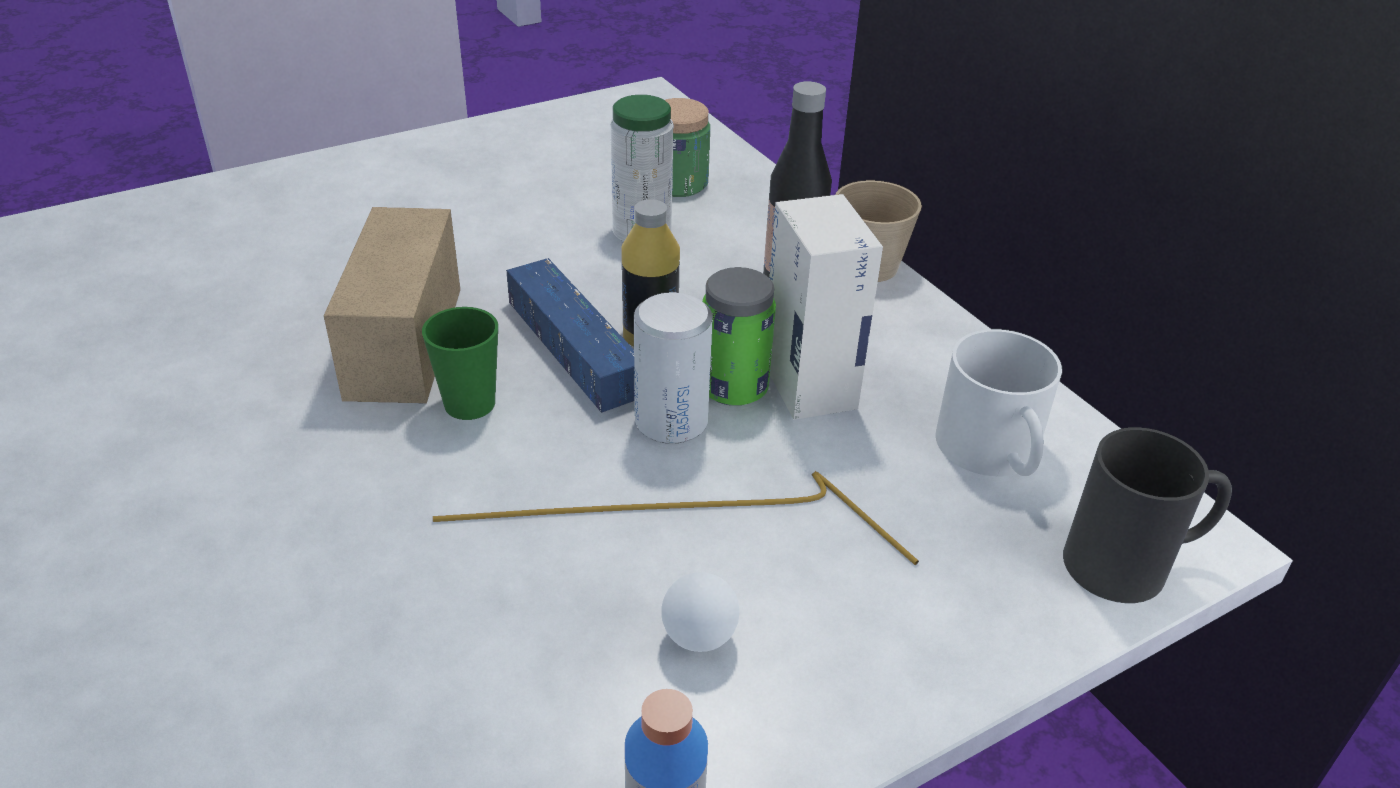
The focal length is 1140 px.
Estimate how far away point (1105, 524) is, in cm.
85.1
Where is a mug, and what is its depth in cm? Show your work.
Pixel: (1133, 525)
Opposite edges: (1120, 602), (1175, 437)
Span in pixels = √((1175 − 1120)² + (602 − 437)²) = 174 px
Actual span ≈ 13.3 cm
Distance from the camera = focal length × actual span ÷ span in pixels = 1140 × 13.3 ÷ 174 = 87.1 cm
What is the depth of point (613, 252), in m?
1.255
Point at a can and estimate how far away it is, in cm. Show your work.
Pixel: (672, 367)
Opposite edges: (673, 293), (673, 443)
Span in pixels = 443 − 293 = 150 px
Actual span ≈ 13.2 cm
Distance from the camera = focal length × actual span ÷ span in pixels = 1140 × 13.2 ÷ 150 = 100.3 cm
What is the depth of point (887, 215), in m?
1.245
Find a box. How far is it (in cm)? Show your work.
Pixel: (574, 333)
Opposite edges: (551, 351), (598, 312)
Span in pixels = √((598 − 551)² + (351 − 312)²) = 61 px
Actual span ≈ 5.8 cm
Distance from the camera = focal length × actual span ÷ span in pixels = 1140 × 5.8 ÷ 61 = 108.4 cm
